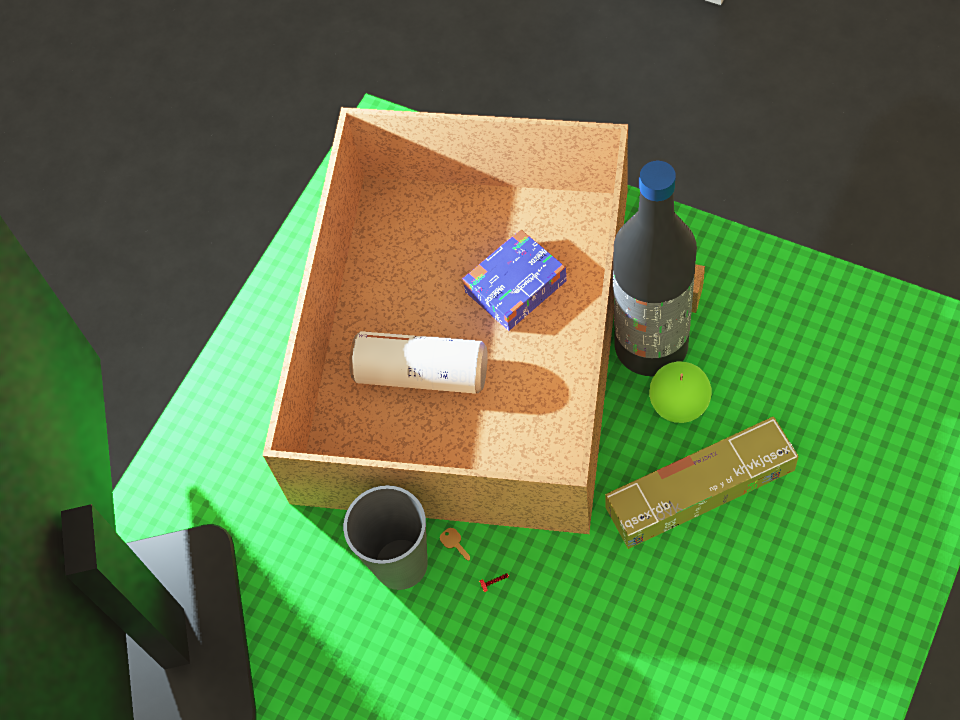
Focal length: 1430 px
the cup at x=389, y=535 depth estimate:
1.38 metres.
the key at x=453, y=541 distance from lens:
1.39 metres.
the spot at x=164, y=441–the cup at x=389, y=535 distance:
0.27 metres.
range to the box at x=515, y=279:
1.48 metres.
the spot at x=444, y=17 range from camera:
2.80 metres.
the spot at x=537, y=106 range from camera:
2.68 metres.
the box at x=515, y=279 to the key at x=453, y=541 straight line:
0.28 metres.
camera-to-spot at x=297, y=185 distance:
2.64 metres.
